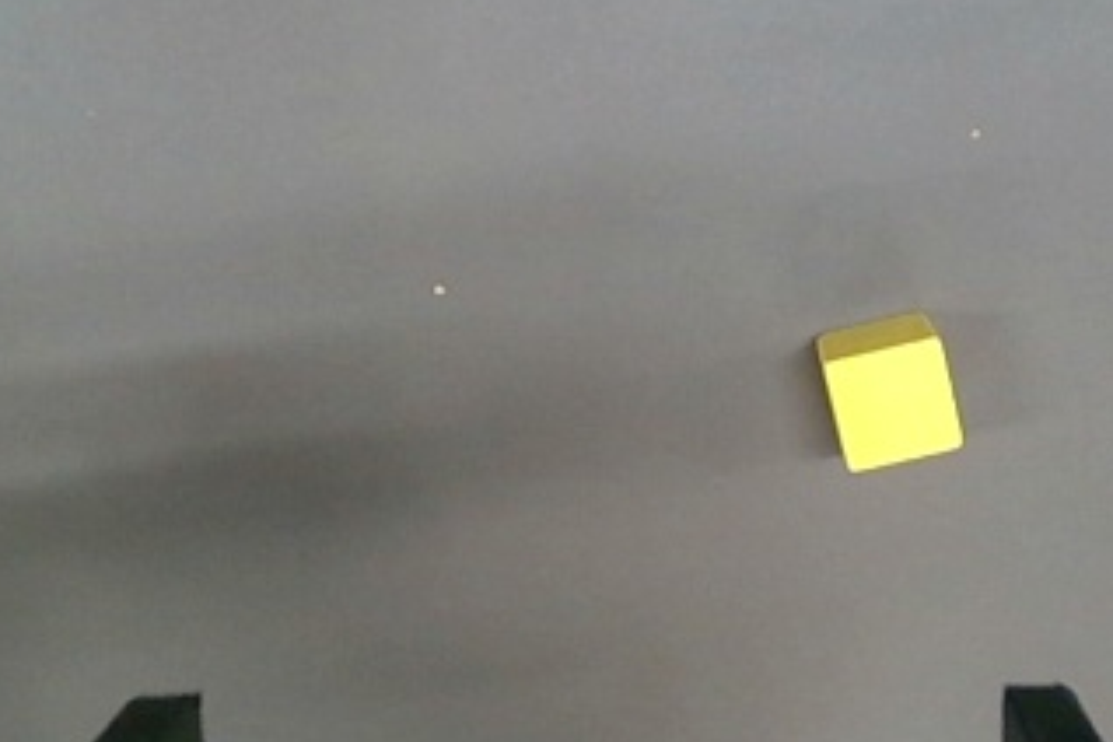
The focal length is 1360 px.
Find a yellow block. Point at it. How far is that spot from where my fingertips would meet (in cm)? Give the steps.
Where the fingertips would meet: at (605, 715), depth ≈ 16.4 cm
Yellow block: at (883, 365), depth ≈ 55.6 cm
Forward = object depth − fingertip depth = 55.6 − 16.4 = 39.2 cm
Right of the fingertips ≈ 8.8 cm
Down from the fingertips ≈ -0.1 cm
Distance = √(forward² + right² + down²) = √(39.2² + 8.8² + (-0.1)²) = 40.2 cm
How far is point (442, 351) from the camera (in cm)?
60.8
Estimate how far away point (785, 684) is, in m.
0.631
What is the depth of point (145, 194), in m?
0.600
